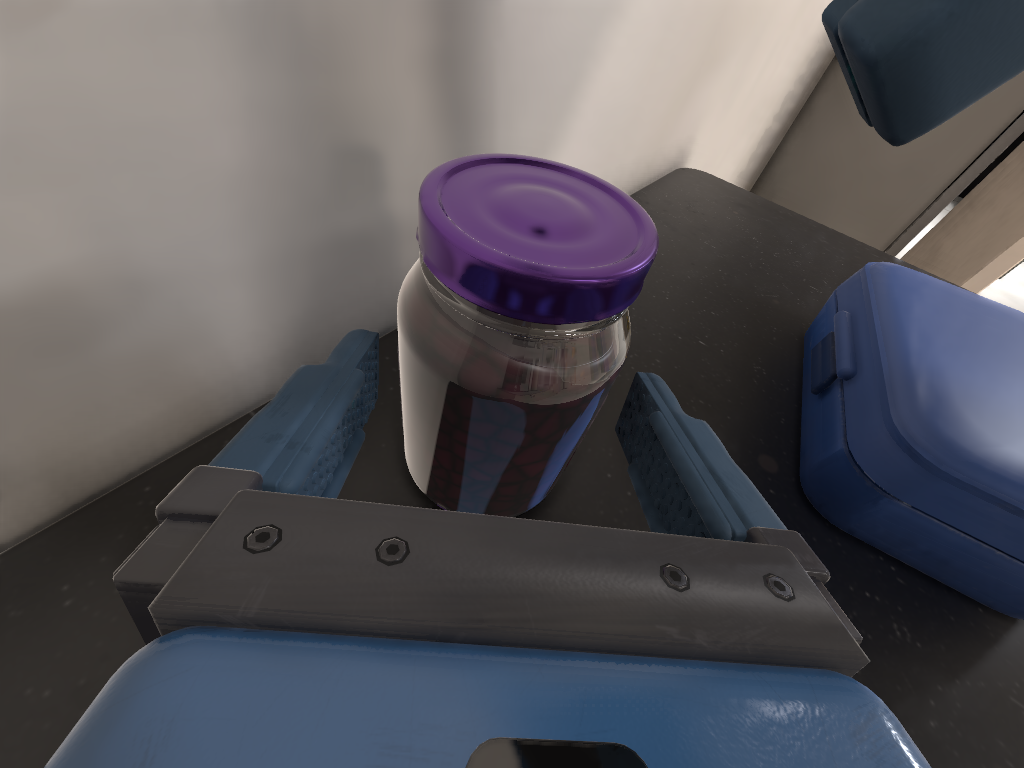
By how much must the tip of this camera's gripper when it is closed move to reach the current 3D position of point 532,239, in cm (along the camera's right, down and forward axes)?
(0.8, -3.8, -4.9)

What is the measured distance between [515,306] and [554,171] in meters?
0.063

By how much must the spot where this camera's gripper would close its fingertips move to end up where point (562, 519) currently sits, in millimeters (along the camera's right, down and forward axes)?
(27, 67, 46)

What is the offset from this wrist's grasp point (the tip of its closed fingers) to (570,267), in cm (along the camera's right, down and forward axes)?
(1.7, -2.9, -5.5)

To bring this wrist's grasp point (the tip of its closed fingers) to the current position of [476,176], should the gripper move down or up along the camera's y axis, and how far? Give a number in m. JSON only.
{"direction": "up", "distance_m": 0.063}

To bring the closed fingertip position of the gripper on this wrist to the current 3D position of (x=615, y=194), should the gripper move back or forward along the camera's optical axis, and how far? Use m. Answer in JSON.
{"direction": "back", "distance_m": 0.025}

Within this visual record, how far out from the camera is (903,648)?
0.188 meters

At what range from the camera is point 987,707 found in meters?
0.178

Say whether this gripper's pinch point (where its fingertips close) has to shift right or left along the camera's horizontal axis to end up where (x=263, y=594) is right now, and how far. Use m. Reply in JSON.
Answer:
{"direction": "left", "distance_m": 0.028}

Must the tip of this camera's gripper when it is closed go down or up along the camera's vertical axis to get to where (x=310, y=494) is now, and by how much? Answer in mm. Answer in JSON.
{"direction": "down", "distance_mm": 26}

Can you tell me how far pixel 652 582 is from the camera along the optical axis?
0.061 metres

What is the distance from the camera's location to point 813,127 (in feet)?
3.983

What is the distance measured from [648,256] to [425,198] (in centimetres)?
6.1

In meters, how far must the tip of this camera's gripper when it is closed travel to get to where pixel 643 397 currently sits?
0.050

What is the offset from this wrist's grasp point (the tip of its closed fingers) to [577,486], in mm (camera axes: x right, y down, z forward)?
(37, 54, 59)

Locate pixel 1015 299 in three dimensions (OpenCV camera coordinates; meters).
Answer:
(2.889, -0.485, 2.297)

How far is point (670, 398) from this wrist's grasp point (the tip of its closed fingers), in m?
0.059

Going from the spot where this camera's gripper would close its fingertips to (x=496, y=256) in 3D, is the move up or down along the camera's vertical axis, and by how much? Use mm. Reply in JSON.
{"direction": "up", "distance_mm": 30}

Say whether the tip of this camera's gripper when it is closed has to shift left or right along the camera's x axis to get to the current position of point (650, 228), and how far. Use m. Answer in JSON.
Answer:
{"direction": "right", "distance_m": 0.043}
